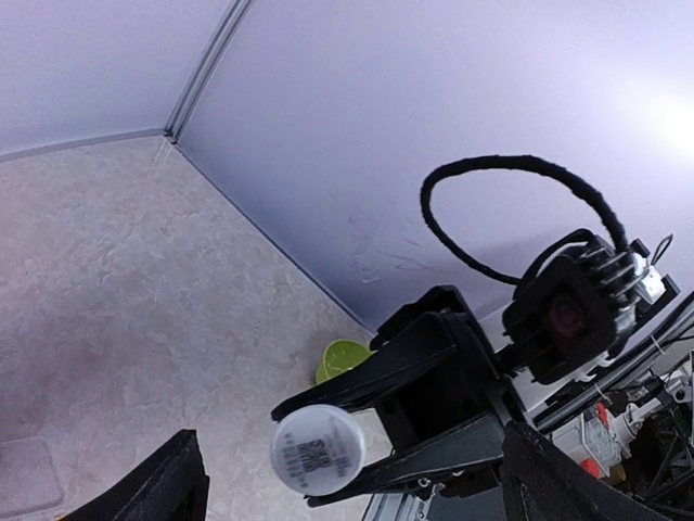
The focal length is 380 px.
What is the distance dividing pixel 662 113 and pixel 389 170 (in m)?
0.492

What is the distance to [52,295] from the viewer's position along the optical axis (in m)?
0.347

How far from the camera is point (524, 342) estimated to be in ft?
0.429

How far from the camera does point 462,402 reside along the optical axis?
15.6 centimetres

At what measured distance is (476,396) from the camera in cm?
15.0

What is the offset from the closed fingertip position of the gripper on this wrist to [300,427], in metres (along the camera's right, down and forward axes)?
(-0.014, -0.005, 0.003)

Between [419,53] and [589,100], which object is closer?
[589,100]

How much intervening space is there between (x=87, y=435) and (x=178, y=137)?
0.695 metres

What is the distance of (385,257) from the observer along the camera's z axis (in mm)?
708

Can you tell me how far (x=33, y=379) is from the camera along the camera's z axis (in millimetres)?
275

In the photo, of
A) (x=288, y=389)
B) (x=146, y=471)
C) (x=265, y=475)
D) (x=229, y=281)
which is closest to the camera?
(x=146, y=471)

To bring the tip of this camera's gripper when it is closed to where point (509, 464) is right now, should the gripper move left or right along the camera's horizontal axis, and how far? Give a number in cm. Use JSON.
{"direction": "right", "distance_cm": 4.3}

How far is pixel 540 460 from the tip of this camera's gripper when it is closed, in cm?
4.8

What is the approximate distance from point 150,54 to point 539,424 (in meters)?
1.045

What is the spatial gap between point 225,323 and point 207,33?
56.6 cm

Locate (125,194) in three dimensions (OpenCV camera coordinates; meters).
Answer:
(-0.352, -0.104, 0.530)

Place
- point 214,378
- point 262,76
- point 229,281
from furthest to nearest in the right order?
1. point 262,76
2. point 229,281
3. point 214,378

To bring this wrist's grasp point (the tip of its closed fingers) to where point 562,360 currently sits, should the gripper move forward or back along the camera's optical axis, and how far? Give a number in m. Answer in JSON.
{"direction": "forward", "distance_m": 0.021}

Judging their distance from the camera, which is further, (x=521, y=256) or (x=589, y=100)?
(x=521, y=256)

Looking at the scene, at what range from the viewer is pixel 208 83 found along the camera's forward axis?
723mm

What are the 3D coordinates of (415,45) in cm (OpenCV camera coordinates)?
(11.3, -36.0, 56.4)

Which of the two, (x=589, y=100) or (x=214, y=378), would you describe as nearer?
(x=214, y=378)

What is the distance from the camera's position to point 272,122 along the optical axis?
27.65 inches

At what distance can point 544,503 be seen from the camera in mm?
69

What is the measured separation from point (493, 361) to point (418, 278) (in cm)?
53.5

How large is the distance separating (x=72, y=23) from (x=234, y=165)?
1.459 ft

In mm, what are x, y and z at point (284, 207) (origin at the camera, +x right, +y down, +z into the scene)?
(-126, -106, 752)
